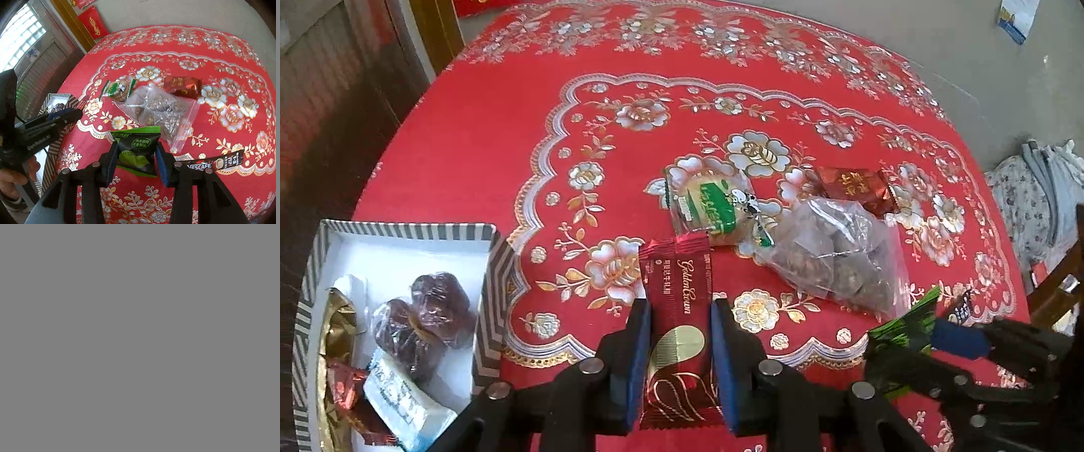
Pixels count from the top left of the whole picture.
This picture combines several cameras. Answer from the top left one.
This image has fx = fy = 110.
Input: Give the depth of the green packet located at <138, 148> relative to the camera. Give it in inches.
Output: 4.1 inches
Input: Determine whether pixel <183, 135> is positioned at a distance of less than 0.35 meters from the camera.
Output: yes
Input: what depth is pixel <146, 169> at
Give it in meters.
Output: 0.110 meters
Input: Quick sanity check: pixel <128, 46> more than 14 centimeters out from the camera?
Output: yes
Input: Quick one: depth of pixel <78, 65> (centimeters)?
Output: 41.8 centimeters
